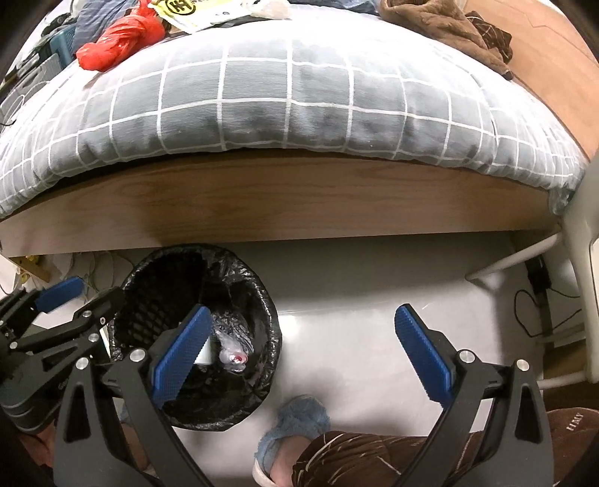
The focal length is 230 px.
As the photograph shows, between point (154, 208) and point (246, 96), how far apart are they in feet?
0.61

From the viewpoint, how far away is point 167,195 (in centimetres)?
22.1

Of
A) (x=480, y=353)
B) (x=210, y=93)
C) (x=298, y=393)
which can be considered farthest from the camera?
(x=480, y=353)

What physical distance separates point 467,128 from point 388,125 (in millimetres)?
89

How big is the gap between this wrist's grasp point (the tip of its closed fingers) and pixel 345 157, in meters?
0.15

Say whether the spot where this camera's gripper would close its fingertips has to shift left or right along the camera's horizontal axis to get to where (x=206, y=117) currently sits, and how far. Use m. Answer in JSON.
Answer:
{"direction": "left", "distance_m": 0.072}

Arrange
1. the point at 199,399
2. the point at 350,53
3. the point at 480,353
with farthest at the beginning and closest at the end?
the point at 480,353 > the point at 199,399 > the point at 350,53

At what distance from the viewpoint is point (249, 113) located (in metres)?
0.14

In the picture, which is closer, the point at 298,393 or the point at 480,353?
the point at 298,393

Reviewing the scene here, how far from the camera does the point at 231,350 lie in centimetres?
43.8

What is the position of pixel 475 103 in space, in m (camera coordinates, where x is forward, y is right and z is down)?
(0.155, 0.176, -0.145)

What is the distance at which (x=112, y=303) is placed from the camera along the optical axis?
0.393 ft

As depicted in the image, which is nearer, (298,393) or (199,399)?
(199,399)

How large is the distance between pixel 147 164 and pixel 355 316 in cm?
53.7

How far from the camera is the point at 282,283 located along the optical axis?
1.872 feet

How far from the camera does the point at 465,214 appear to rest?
33.3 centimetres

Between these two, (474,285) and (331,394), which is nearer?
(331,394)

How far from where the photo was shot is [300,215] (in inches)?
11.59

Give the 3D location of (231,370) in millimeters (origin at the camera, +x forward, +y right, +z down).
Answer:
(414, -154, 263)

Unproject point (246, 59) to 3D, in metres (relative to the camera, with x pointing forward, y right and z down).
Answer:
(0.127, -0.044, -0.138)

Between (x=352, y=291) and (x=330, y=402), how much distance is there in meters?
0.29

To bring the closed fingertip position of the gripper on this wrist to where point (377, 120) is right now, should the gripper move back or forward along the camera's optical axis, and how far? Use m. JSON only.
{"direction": "forward", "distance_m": 0.027}

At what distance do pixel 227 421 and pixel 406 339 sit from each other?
0.27 metres

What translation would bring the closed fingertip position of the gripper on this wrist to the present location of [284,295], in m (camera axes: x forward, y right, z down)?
(0.428, -0.052, 0.090)

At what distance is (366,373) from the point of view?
0.49 meters

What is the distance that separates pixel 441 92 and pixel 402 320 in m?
0.20

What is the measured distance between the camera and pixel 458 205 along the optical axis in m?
0.30
